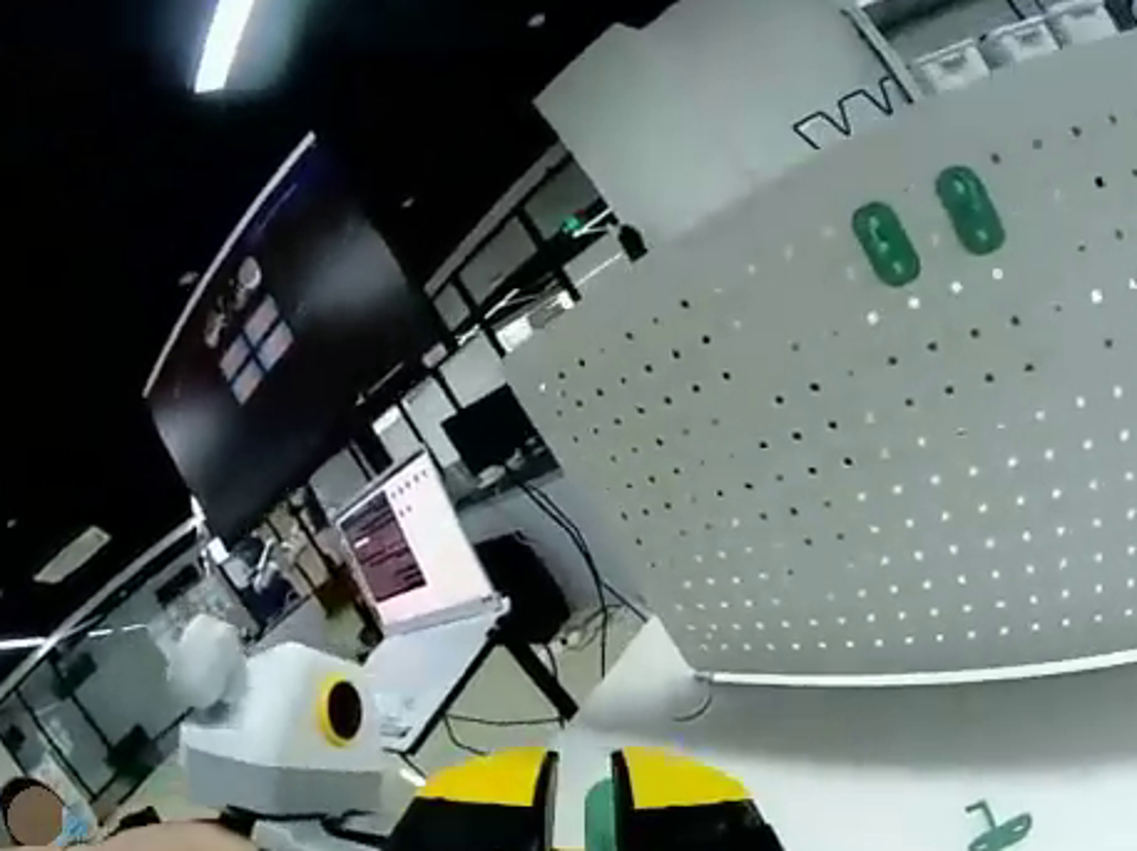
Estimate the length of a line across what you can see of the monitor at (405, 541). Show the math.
Real size ≈ 23.5 cm
Endpoints: (377, 481), (441, 619)
Size in pixels = √((441 − 377)² + (619 − 481)²) = 152 px
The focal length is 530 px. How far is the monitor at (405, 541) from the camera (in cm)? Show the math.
Distance = focal length × real size ÷ size in pixels = 530 × 23.5 ÷ 152 = 81.9 cm
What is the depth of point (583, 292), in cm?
374.1
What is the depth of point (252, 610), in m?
4.20
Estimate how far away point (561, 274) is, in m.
3.75
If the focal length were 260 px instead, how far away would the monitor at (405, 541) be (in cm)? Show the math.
Distance = focal length × real size ÷ size in pixels = 260 × 23.5 ÷ 152 = 40.2 cm
